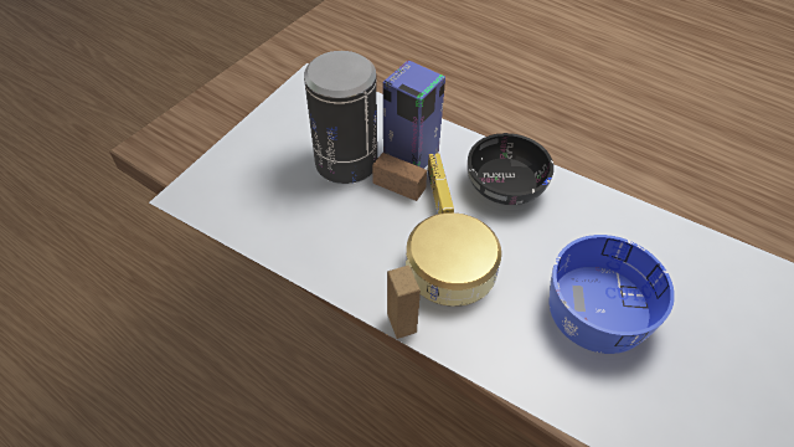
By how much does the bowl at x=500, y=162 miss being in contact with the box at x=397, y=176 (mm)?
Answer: 41
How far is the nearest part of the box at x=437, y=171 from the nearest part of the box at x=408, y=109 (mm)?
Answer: 4
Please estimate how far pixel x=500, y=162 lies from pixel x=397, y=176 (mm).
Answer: 116
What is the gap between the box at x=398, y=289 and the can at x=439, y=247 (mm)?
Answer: 17
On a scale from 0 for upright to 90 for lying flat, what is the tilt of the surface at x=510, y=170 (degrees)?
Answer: 90
